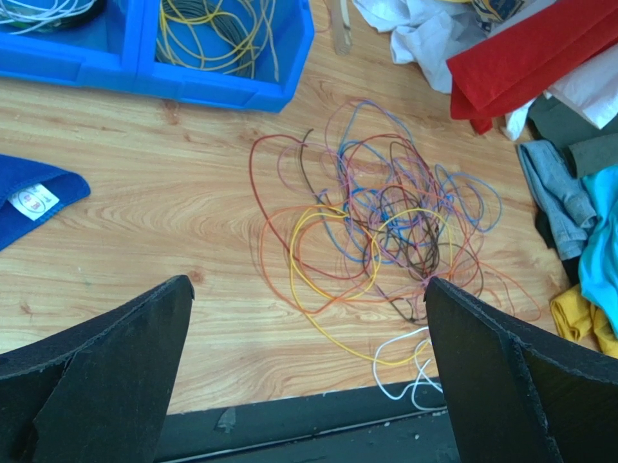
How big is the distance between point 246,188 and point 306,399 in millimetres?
225

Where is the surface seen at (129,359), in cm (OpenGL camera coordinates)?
(-4.2, -3.0, -9.7)

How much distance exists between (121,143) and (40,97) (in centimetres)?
7.3

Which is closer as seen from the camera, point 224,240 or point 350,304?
point 224,240

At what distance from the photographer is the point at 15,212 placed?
1.047ft

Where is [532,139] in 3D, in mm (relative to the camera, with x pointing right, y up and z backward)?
(426, 176, -790)

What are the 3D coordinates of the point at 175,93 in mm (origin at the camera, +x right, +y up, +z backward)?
(-125, 130, -393)

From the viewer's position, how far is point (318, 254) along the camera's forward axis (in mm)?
464

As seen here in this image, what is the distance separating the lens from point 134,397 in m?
0.101

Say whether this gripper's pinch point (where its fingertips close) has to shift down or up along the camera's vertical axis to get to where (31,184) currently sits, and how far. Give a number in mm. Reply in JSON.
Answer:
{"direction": "up", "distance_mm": 56}

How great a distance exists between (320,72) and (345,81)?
0.128ft

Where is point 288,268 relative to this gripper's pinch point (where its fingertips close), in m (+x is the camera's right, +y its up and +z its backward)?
(-0.022, -0.018, -0.290)

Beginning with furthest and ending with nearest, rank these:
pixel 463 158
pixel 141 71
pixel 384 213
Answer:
1. pixel 463 158
2. pixel 384 213
3. pixel 141 71

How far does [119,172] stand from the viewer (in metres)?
0.377

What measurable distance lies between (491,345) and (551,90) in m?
0.495

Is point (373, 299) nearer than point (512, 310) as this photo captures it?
Yes

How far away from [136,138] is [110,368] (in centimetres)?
34.8

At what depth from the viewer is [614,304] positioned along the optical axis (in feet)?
2.176

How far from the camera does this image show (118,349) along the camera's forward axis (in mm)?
92

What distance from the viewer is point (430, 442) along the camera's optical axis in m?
0.467

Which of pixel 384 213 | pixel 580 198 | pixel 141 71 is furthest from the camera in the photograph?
pixel 580 198

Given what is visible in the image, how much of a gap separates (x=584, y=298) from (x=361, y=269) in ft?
1.482

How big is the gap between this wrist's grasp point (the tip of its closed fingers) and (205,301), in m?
0.257

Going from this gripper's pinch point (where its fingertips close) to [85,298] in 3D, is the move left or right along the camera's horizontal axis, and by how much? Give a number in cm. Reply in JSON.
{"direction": "left", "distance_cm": 18.0}

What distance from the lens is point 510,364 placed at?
0.086 metres

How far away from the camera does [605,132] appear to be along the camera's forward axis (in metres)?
0.749

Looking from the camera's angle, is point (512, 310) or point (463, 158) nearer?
point (512, 310)
